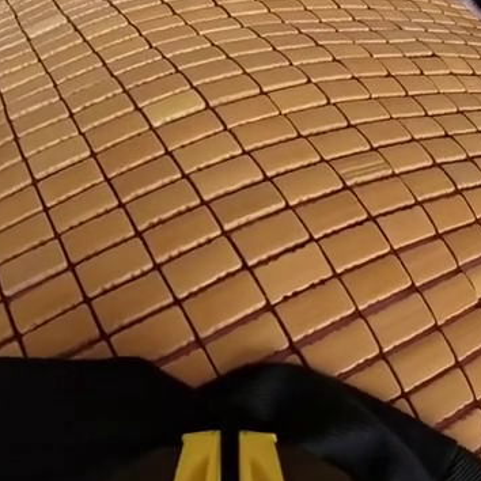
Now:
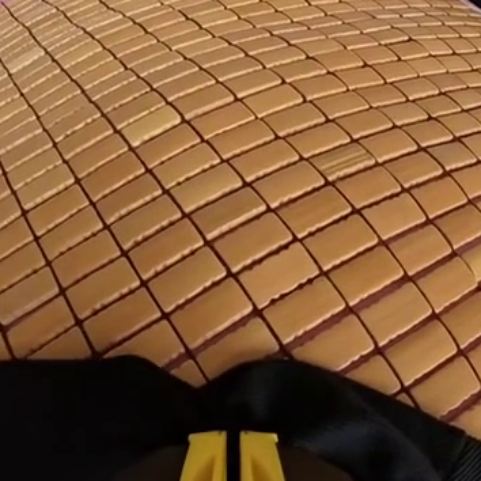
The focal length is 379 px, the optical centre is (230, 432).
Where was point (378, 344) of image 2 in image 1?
[382, 349]
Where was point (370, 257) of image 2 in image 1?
[381, 264]
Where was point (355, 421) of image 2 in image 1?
[358, 427]
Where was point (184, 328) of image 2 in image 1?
[195, 315]
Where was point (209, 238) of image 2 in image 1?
[227, 228]
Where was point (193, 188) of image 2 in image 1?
[213, 175]
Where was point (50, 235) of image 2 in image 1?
[62, 207]
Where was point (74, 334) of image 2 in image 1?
[81, 312]
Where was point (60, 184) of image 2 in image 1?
[75, 155]
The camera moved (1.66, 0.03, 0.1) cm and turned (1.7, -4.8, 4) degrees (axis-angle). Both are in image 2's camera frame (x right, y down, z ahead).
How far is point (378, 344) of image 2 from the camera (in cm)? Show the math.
Same point in image 1: (382, 349)
Lens distortion: too large to triangulate
Depth by eye ≈ 16.8 cm
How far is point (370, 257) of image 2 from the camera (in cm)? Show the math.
Same point in image 1: (381, 264)
Lens distortion: too large to triangulate
Depth by eye ≈ 17.2 cm
